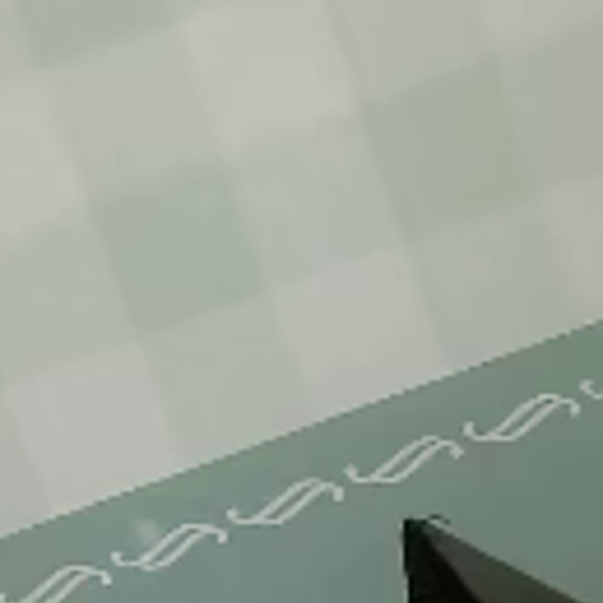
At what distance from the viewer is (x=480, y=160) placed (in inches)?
12.16

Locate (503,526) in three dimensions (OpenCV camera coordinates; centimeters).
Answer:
(5.5, 6.2, 30.9)

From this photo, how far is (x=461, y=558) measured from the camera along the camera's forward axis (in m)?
0.111

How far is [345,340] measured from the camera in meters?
0.305

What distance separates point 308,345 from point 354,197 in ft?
0.137

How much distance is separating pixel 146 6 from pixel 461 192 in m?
0.098

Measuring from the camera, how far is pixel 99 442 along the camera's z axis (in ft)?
0.973

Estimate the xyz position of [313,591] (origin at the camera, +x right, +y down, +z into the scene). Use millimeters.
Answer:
(3, 80, 303)

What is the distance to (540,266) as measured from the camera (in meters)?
0.311

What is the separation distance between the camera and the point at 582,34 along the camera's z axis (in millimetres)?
312

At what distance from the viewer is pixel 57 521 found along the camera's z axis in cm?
29.5

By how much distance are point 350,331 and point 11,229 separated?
0.312 feet

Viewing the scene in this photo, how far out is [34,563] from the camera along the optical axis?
0.294 meters

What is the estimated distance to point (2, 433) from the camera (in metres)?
0.294

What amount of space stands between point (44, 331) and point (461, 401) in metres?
0.115

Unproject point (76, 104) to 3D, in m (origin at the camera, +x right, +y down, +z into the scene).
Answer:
(-0.060, -0.053, 0.297)

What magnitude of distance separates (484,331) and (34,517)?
0.132 meters

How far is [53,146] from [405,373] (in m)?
0.113
